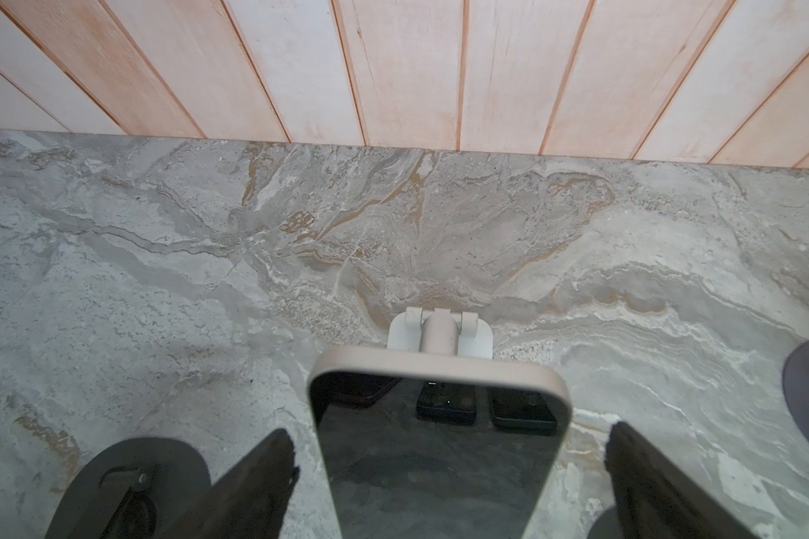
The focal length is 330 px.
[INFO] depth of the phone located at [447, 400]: 8.4 cm
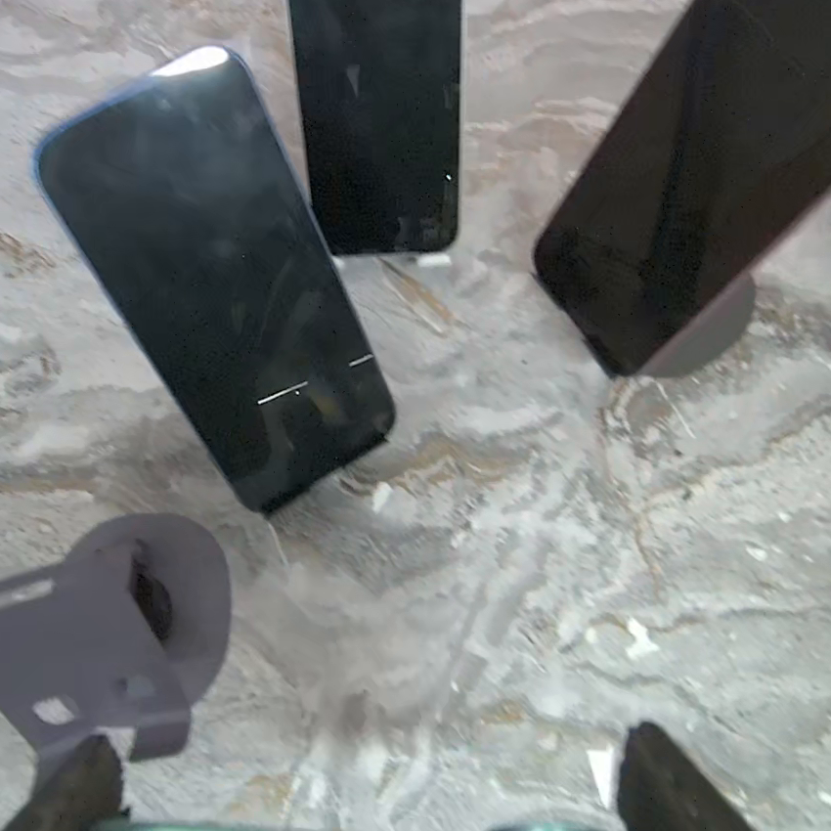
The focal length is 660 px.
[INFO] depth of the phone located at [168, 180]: 20.3 cm
